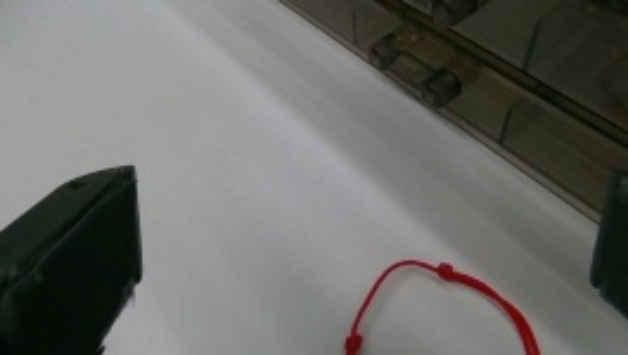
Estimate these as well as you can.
Compute the norm of the vector from the spot at column 157, row 43 to the spot at column 539, row 102. Report lengths in inches. Answer in a sentence.
Answer:
The spot at column 157, row 43 and the spot at column 539, row 102 are 6.3 inches apart.
Compare the depth of the spot at column 81, row 133 and the spot at column 152, row 308. Which is farther? Answer in a sentence.
Answer:
Of the spot at column 81, row 133 and the spot at column 152, row 308, the one with the larger depth is the spot at column 81, row 133.
The spot at column 520, row 74 is how far from the camera? Report lengths in inches. Answer in a sentence.
Answer:
The spot at column 520, row 74 sits 5.7 inches from the camera.
For this image, determine the depth of the spot at column 157, row 43. Report lengths in inches. Answer in a sentence.
Answer:
Along the camera's viewing axis, the spot at column 157, row 43 is 8.9 inches out.
What distance is the spot at column 200, row 233 from the camera at? Report lengths in inches. Answer in a sentence.
Answer:
The spot at column 200, row 233 is at a depth of 6.8 inches.
In this picture, how far from the camera is the spot at column 619, row 282? Report lengths in inches. Answer in a sentence.
Answer:
The picture puts the spot at column 619, row 282 at a depth of 3.2 inches.
Give me the range from the camera to the spot at column 539, row 102. Report lengths in inches. Answer in a sentence.
Answer:
As far as I can tell, the spot at column 539, row 102 is 5.7 inches from the camera.
